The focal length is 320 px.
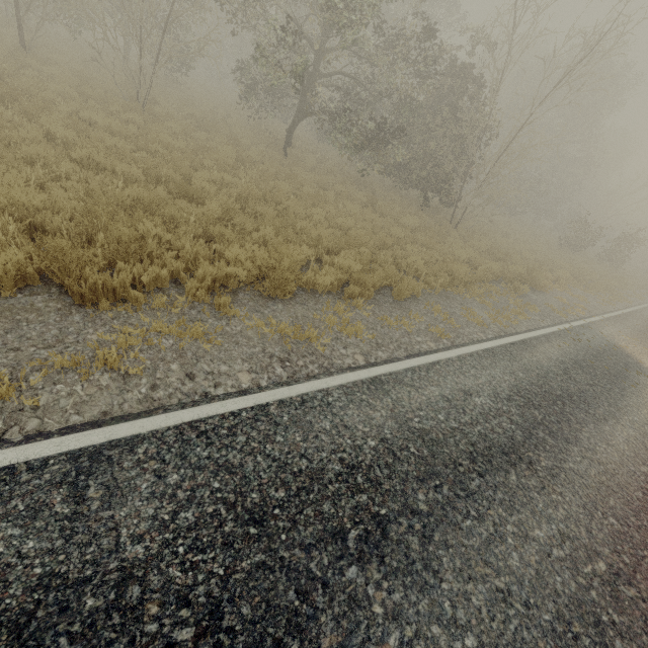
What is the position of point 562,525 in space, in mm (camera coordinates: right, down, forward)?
(2767, 2344, 3760)

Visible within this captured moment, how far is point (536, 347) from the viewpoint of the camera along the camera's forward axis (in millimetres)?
7906

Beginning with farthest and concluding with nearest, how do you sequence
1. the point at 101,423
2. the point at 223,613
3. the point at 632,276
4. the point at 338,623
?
the point at 632,276, the point at 101,423, the point at 338,623, the point at 223,613

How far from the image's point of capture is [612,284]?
18500mm

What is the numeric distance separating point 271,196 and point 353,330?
569 cm

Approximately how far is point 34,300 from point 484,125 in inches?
687

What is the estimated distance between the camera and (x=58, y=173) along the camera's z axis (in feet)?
21.0

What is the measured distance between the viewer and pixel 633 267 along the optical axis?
109 feet

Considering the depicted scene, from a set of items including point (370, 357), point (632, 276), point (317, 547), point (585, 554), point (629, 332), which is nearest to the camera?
point (317, 547)

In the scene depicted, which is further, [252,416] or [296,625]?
[252,416]

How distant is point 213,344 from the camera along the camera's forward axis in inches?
176

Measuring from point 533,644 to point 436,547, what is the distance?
0.94m

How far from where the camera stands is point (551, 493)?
162 inches

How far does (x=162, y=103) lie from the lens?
1516 cm

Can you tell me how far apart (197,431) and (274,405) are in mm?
905

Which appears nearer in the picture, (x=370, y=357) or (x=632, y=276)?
(x=370, y=357)

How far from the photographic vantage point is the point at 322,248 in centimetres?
823

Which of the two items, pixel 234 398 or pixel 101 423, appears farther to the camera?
pixel 234 398

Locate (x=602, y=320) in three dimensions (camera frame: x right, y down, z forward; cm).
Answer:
(1054, -13, 1224)

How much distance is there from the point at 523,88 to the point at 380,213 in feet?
95.0

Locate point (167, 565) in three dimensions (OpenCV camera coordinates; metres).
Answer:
(-1.11, 1.72, 2.31)

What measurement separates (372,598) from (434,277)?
7.93 meters

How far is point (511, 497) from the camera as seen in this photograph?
384 cm
